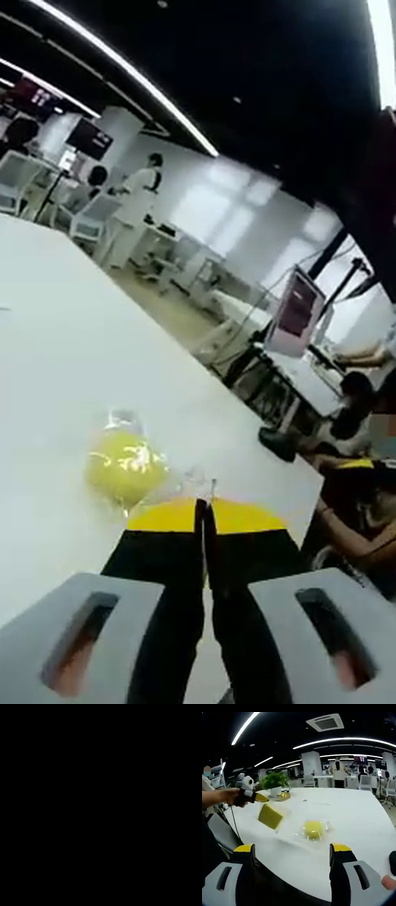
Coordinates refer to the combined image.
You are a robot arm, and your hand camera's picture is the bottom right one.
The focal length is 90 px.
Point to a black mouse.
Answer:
(395,862)

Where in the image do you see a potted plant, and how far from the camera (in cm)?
(273,783), 91.5 cm

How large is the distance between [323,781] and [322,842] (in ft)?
10.410

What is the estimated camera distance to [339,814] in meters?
0.457

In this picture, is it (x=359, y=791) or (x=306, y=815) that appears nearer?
(x=306, y=815)

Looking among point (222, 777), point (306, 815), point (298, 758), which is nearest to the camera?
point (306, 815)

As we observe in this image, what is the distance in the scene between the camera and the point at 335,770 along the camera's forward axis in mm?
2349

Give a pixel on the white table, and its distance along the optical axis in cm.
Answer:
(356, 813), 43.4 cm

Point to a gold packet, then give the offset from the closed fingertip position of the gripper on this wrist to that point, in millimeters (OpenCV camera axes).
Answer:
(282, 795), offset (-169, -186, 713)

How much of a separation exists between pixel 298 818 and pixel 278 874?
0.329 meters

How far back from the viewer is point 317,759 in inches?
192.21

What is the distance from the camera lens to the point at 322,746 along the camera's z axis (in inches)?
159.73

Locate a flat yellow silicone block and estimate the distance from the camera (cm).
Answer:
(270, 816), 29.0 cm

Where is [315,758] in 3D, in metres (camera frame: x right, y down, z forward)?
(1.129, -3.196, 4.719)

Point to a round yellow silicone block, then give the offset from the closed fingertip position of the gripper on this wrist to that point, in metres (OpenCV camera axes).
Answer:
(313, 829), offset (0.057, 0.026, 0.195)

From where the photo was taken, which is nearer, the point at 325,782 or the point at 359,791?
the point at 359,791

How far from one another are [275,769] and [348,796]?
18.092ft

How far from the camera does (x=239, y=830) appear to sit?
16.98 inches

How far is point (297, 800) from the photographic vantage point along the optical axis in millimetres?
803

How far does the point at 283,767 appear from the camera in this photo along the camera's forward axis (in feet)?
17.182

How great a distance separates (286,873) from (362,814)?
0.495 m

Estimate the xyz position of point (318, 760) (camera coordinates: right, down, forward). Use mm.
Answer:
(1365, -3204, 4961)

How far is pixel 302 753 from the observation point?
4.816 metres
